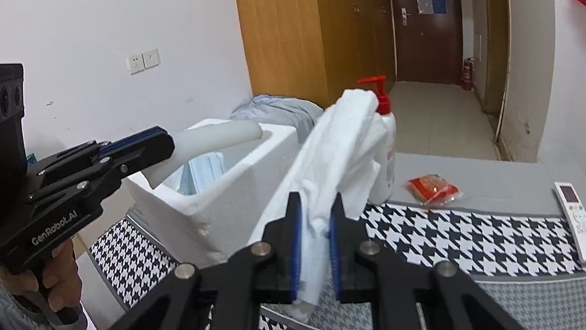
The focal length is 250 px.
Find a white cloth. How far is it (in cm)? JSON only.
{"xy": [335, 161], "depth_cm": 11.5}
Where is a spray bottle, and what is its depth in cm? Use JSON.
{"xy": [383, 187], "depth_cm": 37.4}
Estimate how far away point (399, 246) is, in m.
0.305
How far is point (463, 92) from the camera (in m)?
2.964
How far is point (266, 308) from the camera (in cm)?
24.4
